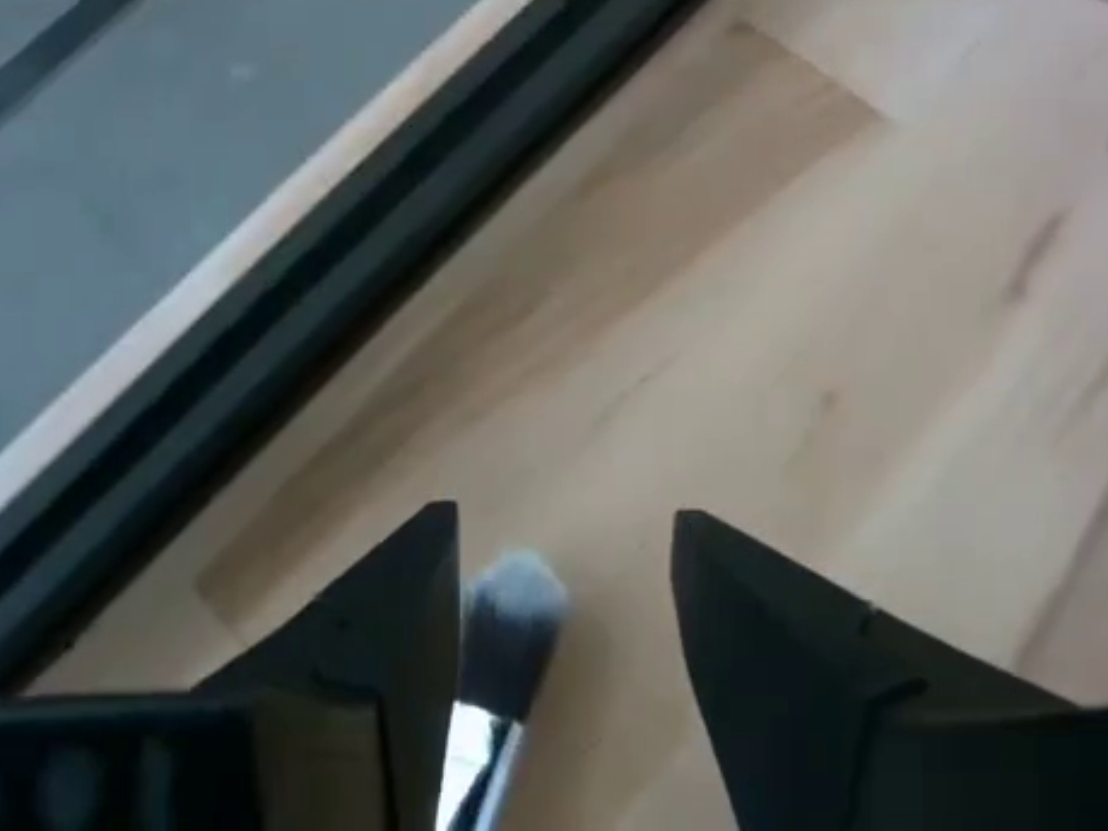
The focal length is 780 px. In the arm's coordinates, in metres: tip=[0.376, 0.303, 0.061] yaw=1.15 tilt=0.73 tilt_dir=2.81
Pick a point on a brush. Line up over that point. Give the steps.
Brush: at (516, 598)
Going straight down, the gripper lands at: (577, 584)
Offset right in the picture ≈ -0.011 m
Offset up in the picture ≈ -0.002 m
Picture right, in the arm's axes = (cos(yaw), sin(yaw)) = (cos(1.15), sin(1.15)) = (0.408, 0.913)
Picture up, in the arm's axes = (-sin(yaw), cos(yaw)) = (-0.913, 0.408)
Move = offset right × picture right + offset up × picture up = -0.011 × (0.408, 0.913) + (-0.002) × (-0.913, 0.408) = (-0.003, -0.011) m
Goal = tip + move = (0.376, 0.303) + (-0.003, -0.011) = (0.373, 0.292) m
Length of the move = √((-0.003)² + (-0.011)²) = 0.011 m
Lined up before the move (within 0.02 m)? 0.011 < 0.02, so yes
